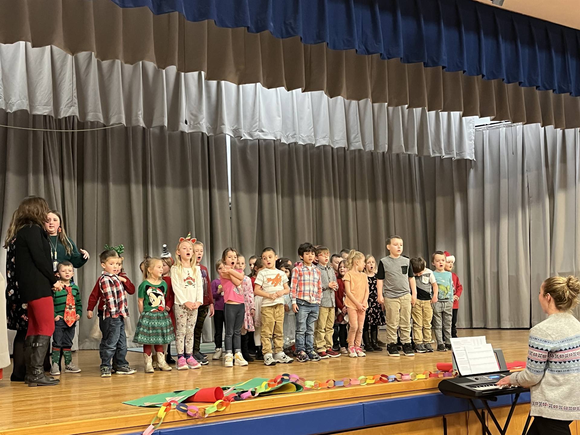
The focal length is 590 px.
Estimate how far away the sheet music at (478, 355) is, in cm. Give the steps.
Opposite edges: (454, 357), (494, 352)
Physical size ≈ 26.5 cm
Apparent size = √((494 - 454)² + (357 - 352)²) = 40 px
Distance = focal length × physical size / apparent size = 590 × 26.5 / 40 = 390.9 cm
